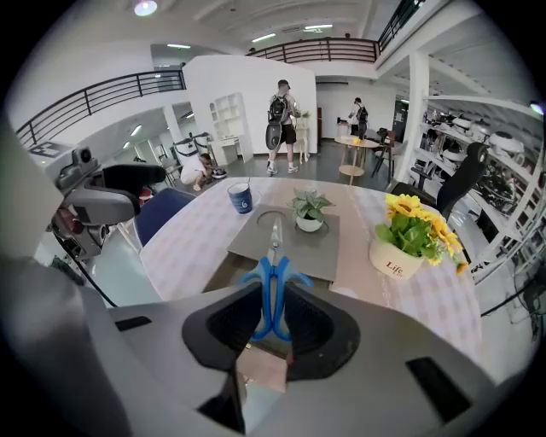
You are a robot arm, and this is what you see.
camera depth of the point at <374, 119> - 11 feet
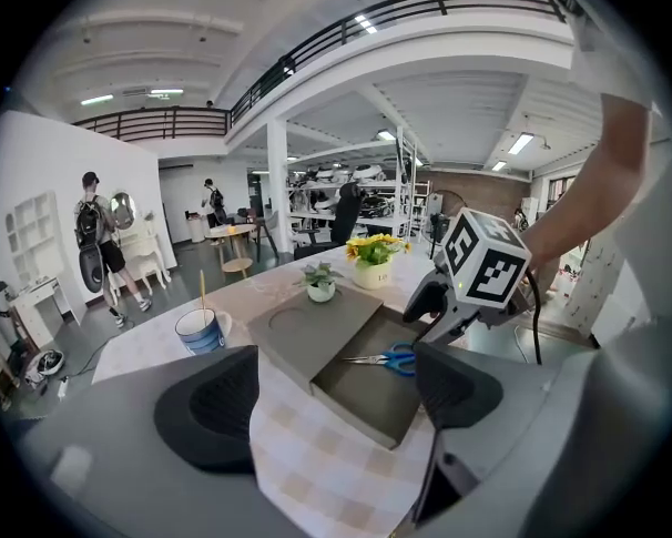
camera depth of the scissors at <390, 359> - 1 foot
